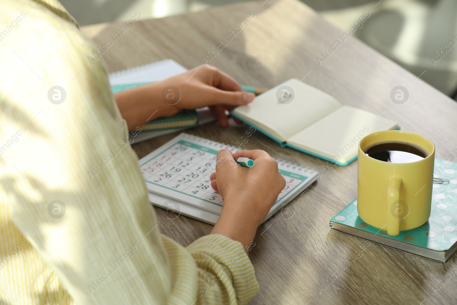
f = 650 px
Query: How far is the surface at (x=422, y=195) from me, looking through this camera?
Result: roughly 0.622m
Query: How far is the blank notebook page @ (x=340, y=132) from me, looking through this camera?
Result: roughly 0.797m
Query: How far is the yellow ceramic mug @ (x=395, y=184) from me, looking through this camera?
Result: roughly 0.609m
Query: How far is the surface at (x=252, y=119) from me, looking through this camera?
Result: roughly 0.821m
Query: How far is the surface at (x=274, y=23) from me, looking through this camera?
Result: roughly 1.100m
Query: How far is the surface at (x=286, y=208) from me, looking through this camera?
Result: roughly 0.702m
